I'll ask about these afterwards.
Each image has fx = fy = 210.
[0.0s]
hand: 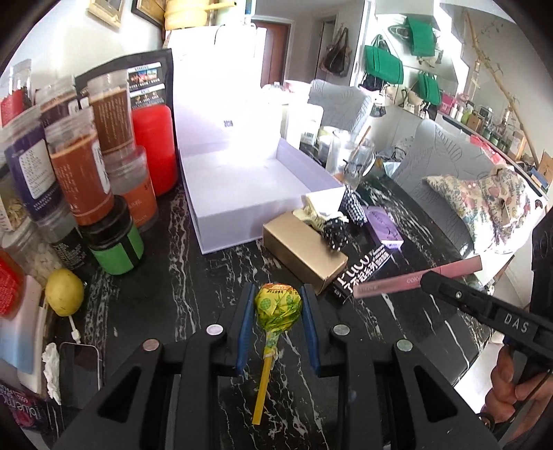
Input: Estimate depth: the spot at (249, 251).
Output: 274 mm.
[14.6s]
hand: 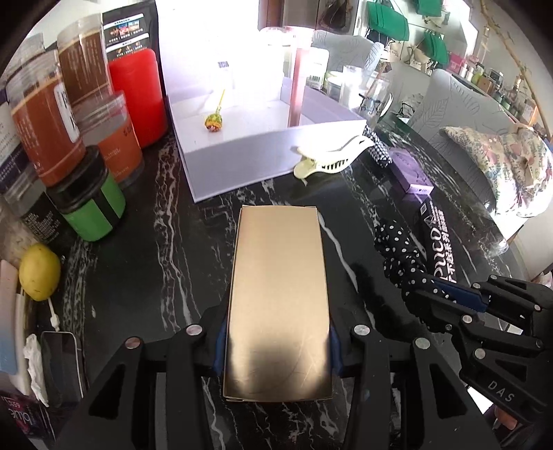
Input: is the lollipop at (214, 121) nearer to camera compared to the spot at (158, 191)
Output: No.
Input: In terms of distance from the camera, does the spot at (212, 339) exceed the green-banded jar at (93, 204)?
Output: No.
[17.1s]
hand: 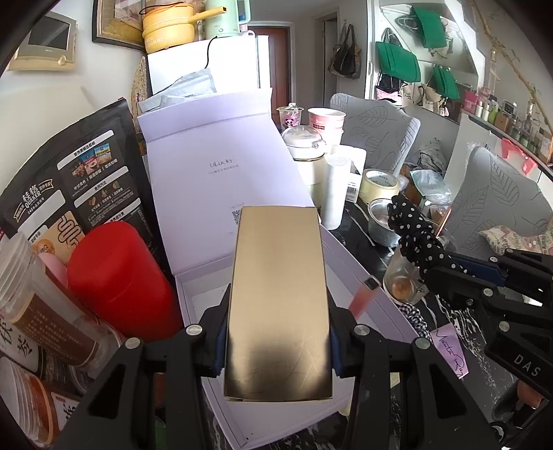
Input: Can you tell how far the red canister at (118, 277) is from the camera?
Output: 147 mm.
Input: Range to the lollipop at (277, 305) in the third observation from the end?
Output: 103 mm.
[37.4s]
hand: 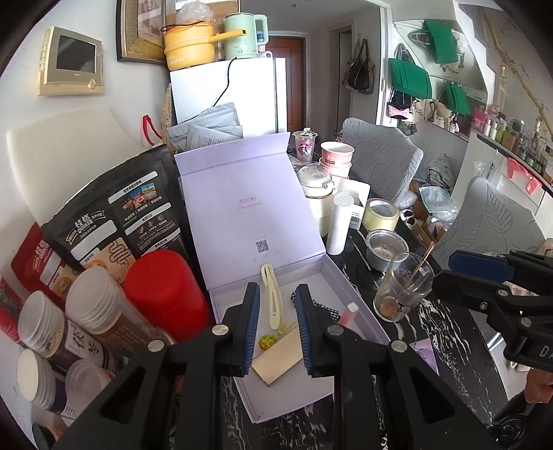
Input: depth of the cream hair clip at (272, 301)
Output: 341 mm.
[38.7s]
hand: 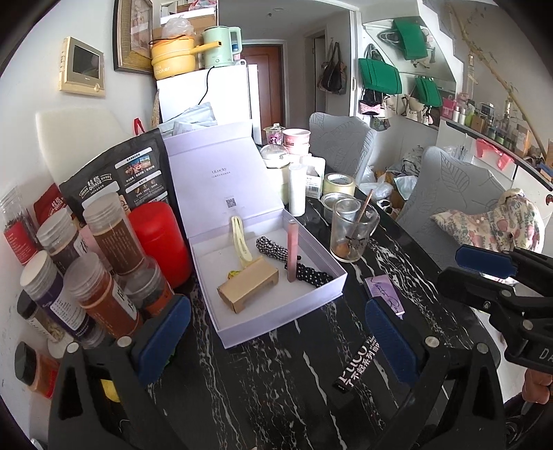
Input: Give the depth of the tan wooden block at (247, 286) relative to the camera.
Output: 336 mm.
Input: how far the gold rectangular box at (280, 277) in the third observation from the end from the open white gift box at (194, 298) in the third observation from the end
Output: 234 mm.
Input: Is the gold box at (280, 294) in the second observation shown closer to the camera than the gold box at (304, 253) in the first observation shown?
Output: Yes.
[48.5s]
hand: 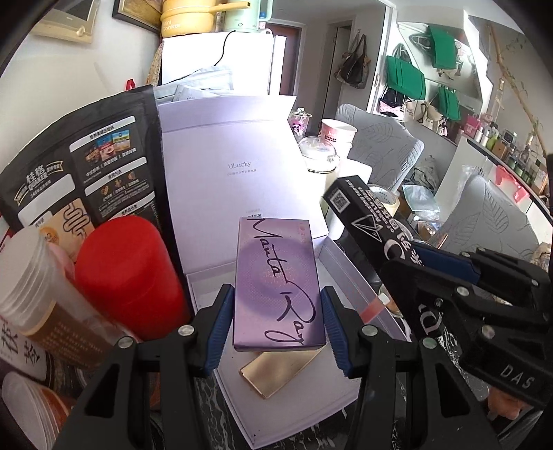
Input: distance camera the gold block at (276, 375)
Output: 191 mm.
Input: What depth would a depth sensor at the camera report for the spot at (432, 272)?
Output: 83 mm.
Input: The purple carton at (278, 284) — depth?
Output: 118 mm.
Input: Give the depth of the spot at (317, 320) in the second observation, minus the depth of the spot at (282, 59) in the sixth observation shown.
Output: -595 mm.
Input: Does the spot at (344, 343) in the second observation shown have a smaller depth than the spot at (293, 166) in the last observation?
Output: Yes.
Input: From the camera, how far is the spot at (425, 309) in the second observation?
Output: 110 mm.
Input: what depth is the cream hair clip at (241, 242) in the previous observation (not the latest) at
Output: 427 mm.
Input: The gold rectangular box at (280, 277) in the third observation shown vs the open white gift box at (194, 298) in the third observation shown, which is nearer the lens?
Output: The gold rectangular box.
